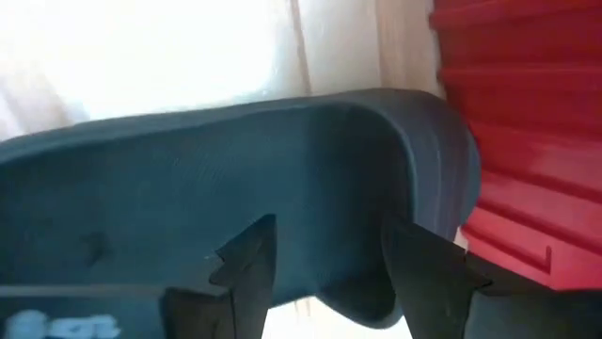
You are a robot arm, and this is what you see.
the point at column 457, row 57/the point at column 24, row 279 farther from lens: the point at column 457, row 57
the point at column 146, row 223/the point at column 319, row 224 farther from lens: the point at column 319, row 224
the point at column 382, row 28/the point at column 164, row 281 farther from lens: the point at column 382, row 28
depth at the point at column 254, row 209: 142 millimeters
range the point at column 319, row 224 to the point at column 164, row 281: 76 millimeters
